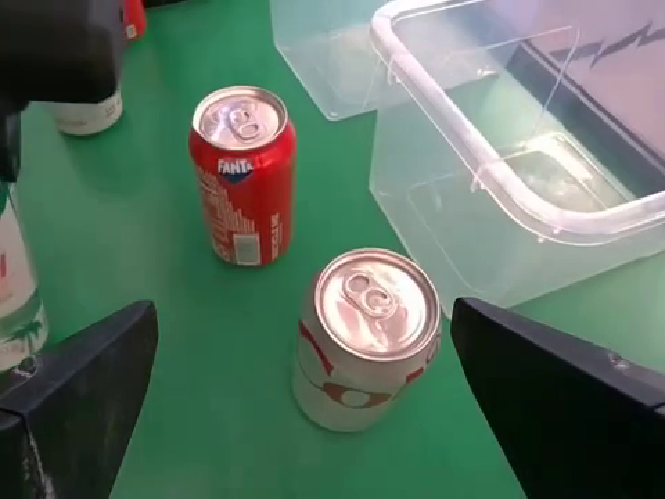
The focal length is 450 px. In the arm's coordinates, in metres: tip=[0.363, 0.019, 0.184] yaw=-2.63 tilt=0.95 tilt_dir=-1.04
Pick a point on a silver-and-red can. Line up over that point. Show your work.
Silver-and-red can: at (366, 340)
Going straight down, the gripper lands at: (303, 460)
Offset right in the picture ≈ 0.025 m
Offset up in the picture ≈ 0.027 m
Picture right, in the arm's axes = (cos(yaw), sin(yaw)) = (cos(-2.63), sin(-2.63)) = (-0.872, -0.490)
Picture up, in the arm's axes = (-sin(yaw), cos(yaw)) = (0.490, -0.872)
Move = offset right × picture right + offset up × picture up = 0.025 × (-0.872, -0.490) + 0.027 × (0.490, -0.872) = (-0.009, -0.036) m
Goal = tip + move = (0.363, 0.019) + (-0.009, -0.036) = (0.354, -0.017) m
Distance to move = √((-0.009)² + (-0.036)²) = 0.037 m
Lined up to begin with (within 0.02 m)? 0.037 ≥ 0.02, so no
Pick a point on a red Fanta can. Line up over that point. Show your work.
Red Fanta can: at (241, 172)
Going straight down, the gripper lands at: (303, 460)
Offset right in the picture ≈ -0.033 m
Offset up in the picture ≈ 0.132 m
Picture right, in the arm's axes = (cos(yaw), sin(yaw)) = (cos(-2.63), sin(-2.63)) = (-0.872, -0.490)
Picture up, in the arm's axes = (-sin(yaw), cos(yaw)) = (0.490, -0.872)
Move = offset right × picture right + offset up × picture up = -0.033 × (-0.872, -0.490) + 0.132 × (0.490, -0.872) = (0.093, -0.099) m
Goal = tip + move = (0.363, 0.019) + (0.093, -0.099) = (0.456, -0.080) m
Distance to move = √(0.093² + (-0.099)²) = 0.136 m
Lined up to begin with (within 0.02 m)? 0.136 ≥ 0.02, so no
